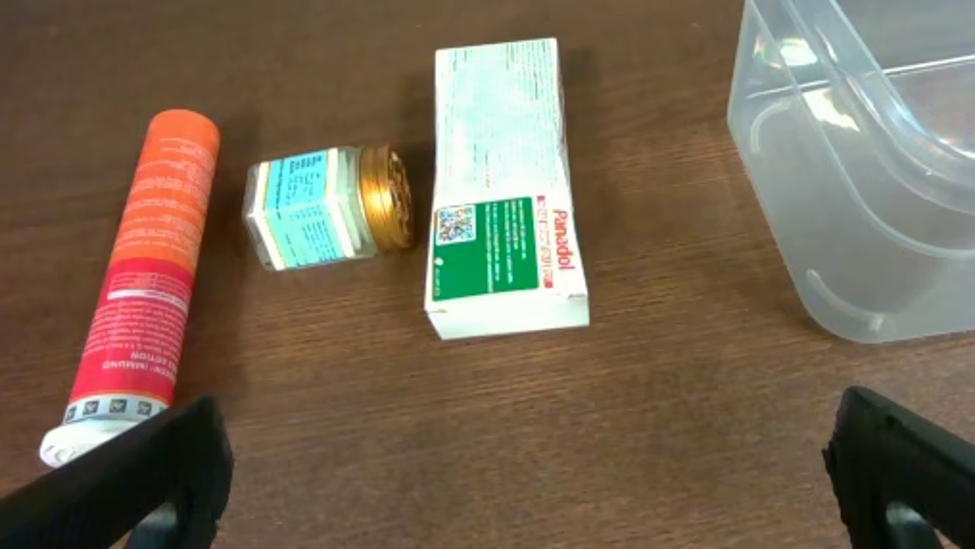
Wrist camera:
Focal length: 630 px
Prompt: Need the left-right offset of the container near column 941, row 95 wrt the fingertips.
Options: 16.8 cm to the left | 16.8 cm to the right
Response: 16.8 cm to the right

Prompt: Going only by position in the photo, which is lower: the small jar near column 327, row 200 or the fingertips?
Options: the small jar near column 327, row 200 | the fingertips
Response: the fingertips

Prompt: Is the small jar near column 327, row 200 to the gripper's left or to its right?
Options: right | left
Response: left

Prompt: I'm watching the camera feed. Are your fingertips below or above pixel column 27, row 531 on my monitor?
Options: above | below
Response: above

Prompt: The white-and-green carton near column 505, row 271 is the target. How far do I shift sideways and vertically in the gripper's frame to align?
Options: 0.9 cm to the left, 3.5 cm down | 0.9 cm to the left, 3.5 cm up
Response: 0.9 cm to the left, 3.5 cm down

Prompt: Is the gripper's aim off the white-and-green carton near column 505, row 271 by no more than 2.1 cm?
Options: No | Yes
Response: No

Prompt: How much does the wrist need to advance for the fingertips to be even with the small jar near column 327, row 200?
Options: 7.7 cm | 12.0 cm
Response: 12.0 cm

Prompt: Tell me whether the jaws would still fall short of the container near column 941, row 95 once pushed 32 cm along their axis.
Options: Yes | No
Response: No

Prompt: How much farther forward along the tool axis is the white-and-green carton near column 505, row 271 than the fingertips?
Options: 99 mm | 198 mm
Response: 99 mm

